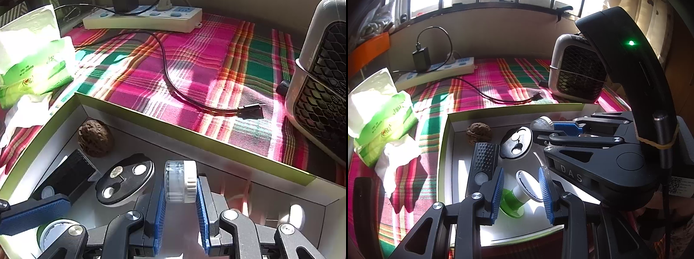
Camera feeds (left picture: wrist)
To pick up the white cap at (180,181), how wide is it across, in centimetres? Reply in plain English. In reality, the white cap at (180,181) is 1.9 centimetres wide.
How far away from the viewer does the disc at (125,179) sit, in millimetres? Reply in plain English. Relative to the camera, the disc at (125,179) sits at a depth of 115 millimetres.
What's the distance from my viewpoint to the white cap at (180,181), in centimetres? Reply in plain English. The camera is separated from the white cap at (180,181) by 10.5 centimetres.
